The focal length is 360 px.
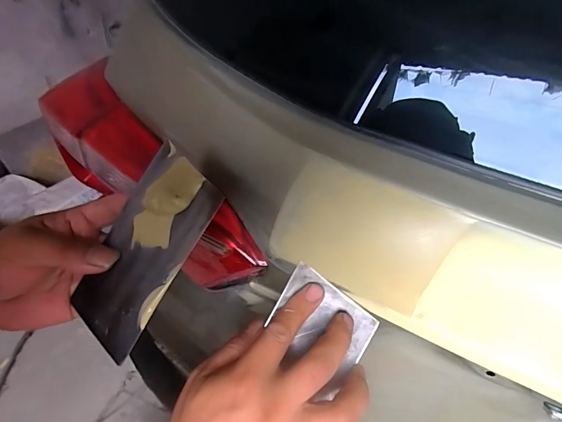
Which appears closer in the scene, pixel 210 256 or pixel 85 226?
pixel 85 226

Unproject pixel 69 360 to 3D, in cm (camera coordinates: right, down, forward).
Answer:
(-78.9, 55.8, 137.8)

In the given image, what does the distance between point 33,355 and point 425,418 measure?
150.8cm

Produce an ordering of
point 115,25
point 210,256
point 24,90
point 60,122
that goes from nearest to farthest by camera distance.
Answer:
point 210,256
point 60,122
point 24,90
point 115,25

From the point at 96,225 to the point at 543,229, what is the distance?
306 mm

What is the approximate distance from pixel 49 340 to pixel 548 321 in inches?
65.49

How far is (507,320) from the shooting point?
0.723 ft

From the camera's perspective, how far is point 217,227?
1.022 feet

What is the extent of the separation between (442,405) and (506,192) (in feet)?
0.80

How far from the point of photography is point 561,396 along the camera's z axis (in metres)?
0.23

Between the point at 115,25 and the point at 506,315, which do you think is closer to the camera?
the point at 506,315

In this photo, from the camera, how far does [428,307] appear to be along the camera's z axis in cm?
24.3

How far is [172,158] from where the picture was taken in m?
0.26

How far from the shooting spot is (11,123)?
5.359 ft

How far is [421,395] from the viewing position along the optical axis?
0.36 meters

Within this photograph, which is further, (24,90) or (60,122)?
(24,90)

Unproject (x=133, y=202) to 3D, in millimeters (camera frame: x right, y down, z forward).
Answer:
(-106, -6, 263)

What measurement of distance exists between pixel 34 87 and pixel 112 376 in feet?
4.42

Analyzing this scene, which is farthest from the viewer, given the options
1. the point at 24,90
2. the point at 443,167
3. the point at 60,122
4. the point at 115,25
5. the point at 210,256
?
the point at 115,25

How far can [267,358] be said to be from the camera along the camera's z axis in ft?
0.79

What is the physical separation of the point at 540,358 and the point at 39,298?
34.3 cm

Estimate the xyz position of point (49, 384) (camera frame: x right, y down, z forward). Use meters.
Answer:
(-0.818, 0.615, 1.309)

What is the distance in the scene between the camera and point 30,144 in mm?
1709
